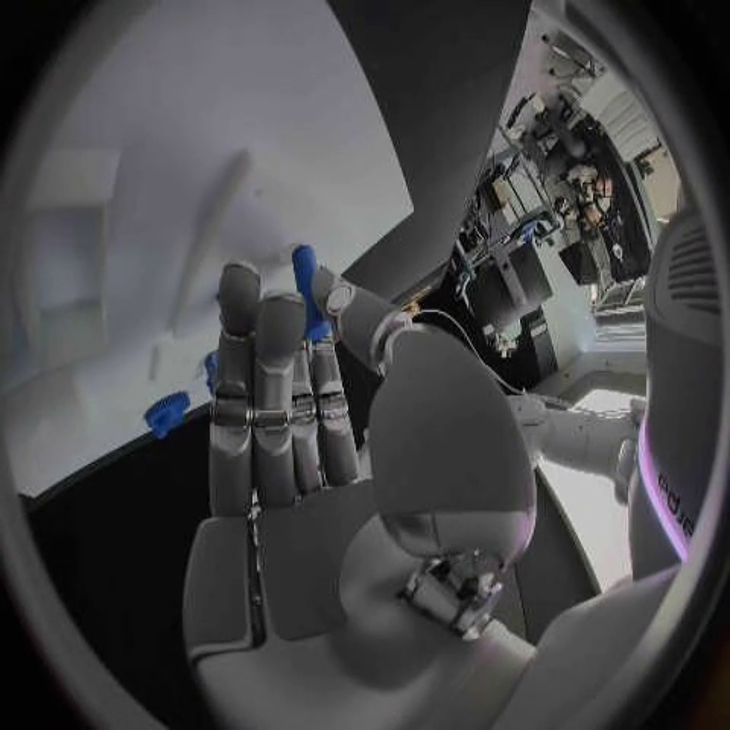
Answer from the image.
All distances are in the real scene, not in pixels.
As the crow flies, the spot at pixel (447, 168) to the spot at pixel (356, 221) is 93 mm.
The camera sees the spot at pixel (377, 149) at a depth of 90 mm.
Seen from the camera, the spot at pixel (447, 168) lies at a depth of 137 mm.
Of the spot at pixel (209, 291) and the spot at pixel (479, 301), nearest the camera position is the spot at pixel (209, 291).
